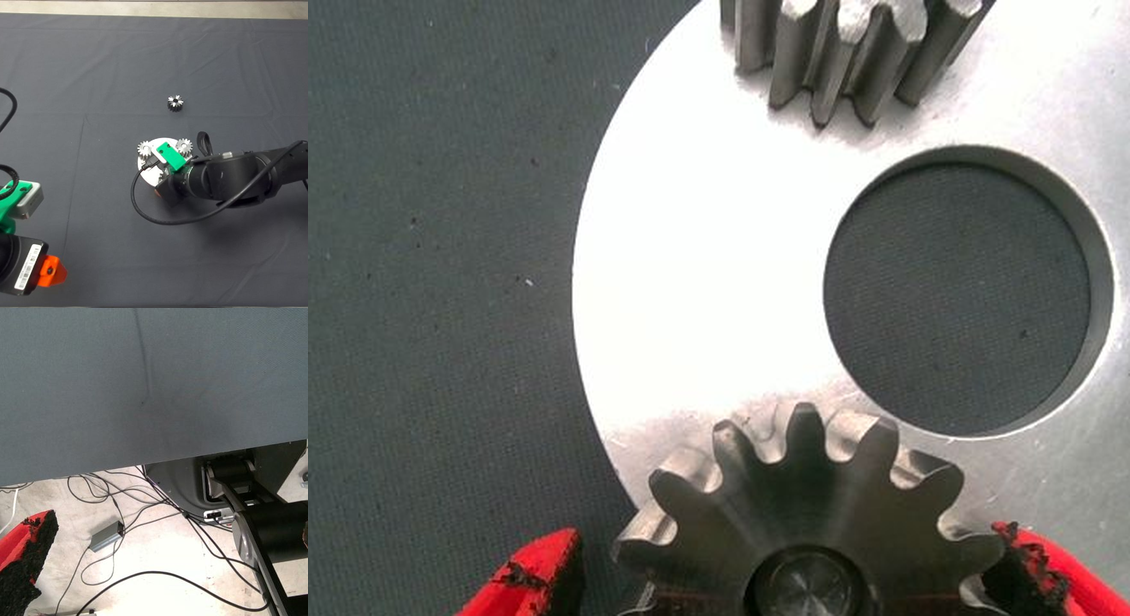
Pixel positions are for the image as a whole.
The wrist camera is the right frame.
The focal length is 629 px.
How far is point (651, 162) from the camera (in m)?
0.112
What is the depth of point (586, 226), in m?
0.112
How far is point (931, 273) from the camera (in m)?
0.118
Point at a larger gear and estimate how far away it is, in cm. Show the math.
Position in the image: (806, 605)
Edge pixels: (638, 596), (978, 588)
Apparent size = sqrt((978 - 638)^2 + (596 - 588)^2) = 340 px
Real size ≈ 4.4 cm
Depth = focal length * real size / apparent size = 629 * 4.4 / 340 = 8.1 cm
